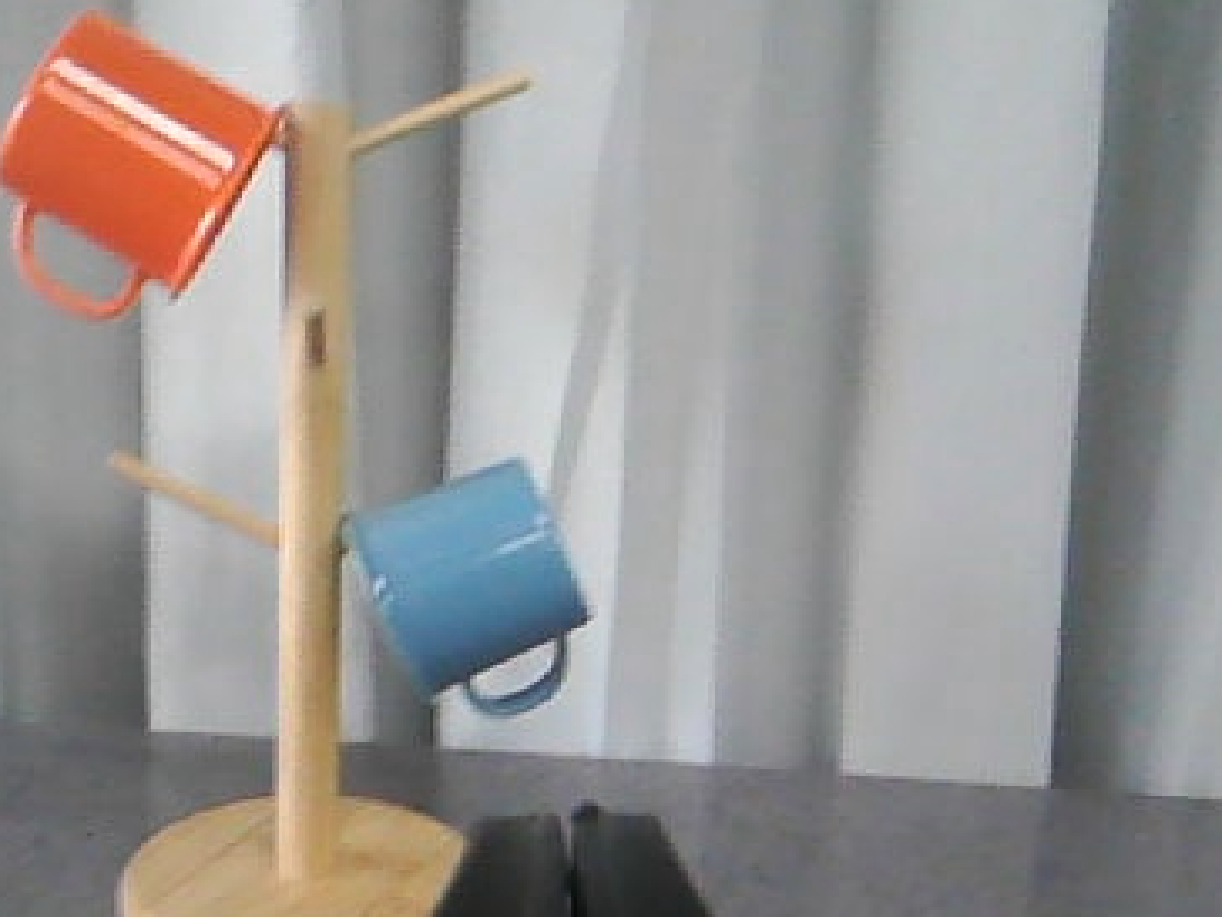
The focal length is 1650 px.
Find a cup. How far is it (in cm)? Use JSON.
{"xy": [461, 565], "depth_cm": 55.4}
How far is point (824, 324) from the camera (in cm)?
71.8
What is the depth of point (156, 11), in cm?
67.1
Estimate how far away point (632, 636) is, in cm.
74.3
